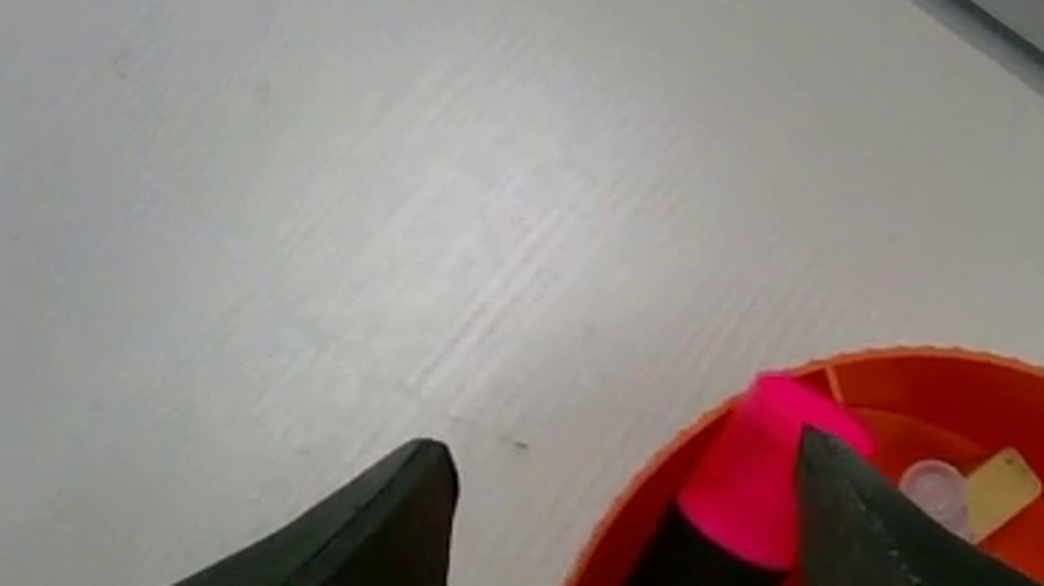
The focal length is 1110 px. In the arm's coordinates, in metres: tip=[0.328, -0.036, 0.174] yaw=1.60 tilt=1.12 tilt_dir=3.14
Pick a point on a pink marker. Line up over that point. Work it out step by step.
Pink marker: at (721, 553)
Going straight down, the gripper lands at: (620, 502)
Gap right in the picture ~ 0.019 m
Gap up in the picture ~ -0.010 m
Picture right, in the arm's axes = (cos(yaw), sin(yaw)) = (cos(1.60), sin(1.60)) = (-0.029, 1.000)
Picture up, in the arm's axes = (-sin(yaw), cos(yaw)) = (-1.000, -0.029)
Move = gap right * picture right + gap up * picture up = 0.019 * (-0.029, 1.000) + (-0.010) * (-1.000, -0.029) = (0.009, 0.019) m
Target = tip + move = (0.328, -0.036) + (0.009, 0.019) = (0.337, -0.017) m
Length of the move = sqrt(0.009**2 + 0.019**2) = 0.021 m
Lined up already (within 0.02 m)? 0.021 >= 0.02, so no
